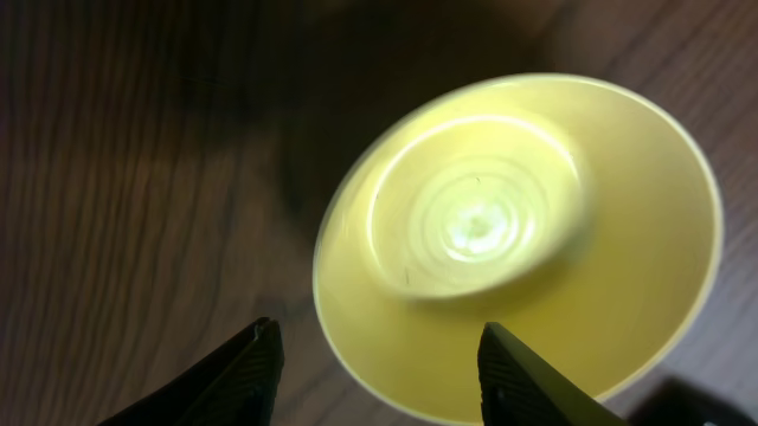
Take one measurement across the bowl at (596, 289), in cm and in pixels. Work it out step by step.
Actual size ≈ 12.1 cm
Edge pixels: (314, 284), (720, 206)
Size in the image = √((720 − 314)² + (284 − 206)²) = 413 px
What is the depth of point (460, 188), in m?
0.146
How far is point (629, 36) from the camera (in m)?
0.131
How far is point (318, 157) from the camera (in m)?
0.144
